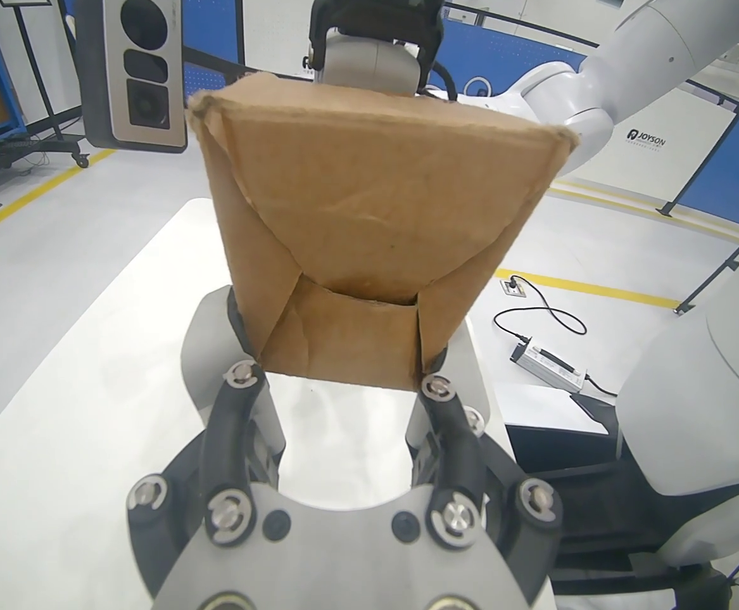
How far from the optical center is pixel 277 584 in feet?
0.16

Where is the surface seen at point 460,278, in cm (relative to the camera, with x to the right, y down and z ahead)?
(2.6, -0.8, 9.1)

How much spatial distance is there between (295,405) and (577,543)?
65.1 cm

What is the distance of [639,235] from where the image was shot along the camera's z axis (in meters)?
2.54

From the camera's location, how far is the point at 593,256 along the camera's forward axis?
2.15 meters

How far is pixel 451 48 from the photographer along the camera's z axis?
2.23 metres

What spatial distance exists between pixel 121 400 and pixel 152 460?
0.09m

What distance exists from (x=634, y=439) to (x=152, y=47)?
593 millimetres

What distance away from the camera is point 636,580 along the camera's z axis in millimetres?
582

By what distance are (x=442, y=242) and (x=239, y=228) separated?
5.4cm

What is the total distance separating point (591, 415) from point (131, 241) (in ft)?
6.29

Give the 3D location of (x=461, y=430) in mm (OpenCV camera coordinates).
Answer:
(23, 32, 78)

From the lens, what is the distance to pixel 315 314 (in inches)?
3.76

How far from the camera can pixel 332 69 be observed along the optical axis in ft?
0.35

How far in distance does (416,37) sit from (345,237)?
8.2cm

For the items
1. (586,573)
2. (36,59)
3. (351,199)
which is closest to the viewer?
(351,199)

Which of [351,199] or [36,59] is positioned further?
[36,59]

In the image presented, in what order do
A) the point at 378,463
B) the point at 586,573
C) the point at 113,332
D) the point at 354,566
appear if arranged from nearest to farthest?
the point at 354,566 < the point at 378,463 < the point at 113,332 < the point at 586,573

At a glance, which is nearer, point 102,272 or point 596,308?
point 102,272

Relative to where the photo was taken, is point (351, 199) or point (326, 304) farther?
point (326, 304)

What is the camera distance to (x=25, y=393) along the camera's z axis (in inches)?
11.20

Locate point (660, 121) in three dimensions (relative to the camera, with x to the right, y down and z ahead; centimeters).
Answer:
(254.0, -159.5, 262.7)

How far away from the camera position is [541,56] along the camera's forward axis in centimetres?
220.3
